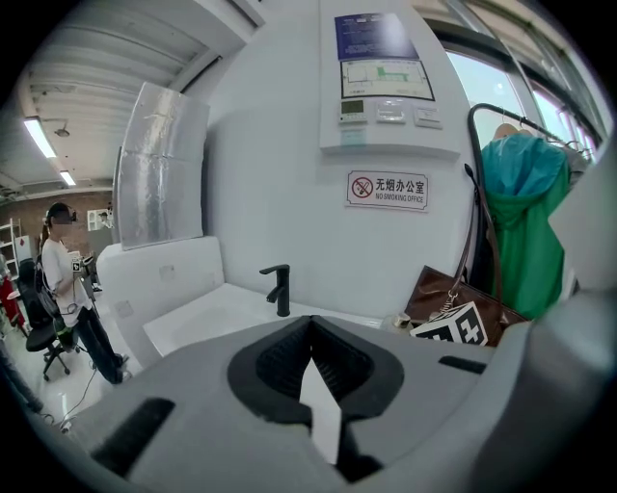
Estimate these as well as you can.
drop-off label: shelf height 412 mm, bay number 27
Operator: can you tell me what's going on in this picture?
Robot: it's a wide fisheye view past a gripper of a white room with a sink and black tap, a no smoking sign, a brown bag, clothes on a rack, and a person with a headset off to the left.
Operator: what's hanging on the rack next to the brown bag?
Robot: a green garment and other clothes
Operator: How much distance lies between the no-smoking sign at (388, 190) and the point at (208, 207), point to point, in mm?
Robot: Around 807 mm, point to point.
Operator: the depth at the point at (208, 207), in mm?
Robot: Depth: 662 mm.
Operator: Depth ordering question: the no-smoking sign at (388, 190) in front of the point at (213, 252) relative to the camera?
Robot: Yep
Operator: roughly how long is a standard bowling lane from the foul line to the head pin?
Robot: it's about 18 metres, or 60 feet.
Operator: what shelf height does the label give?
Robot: the label gives a shelf height of 412 mm.
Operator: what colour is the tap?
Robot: the tap is black.
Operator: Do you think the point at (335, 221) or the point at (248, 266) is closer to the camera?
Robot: The point at (335, 221), it seems.
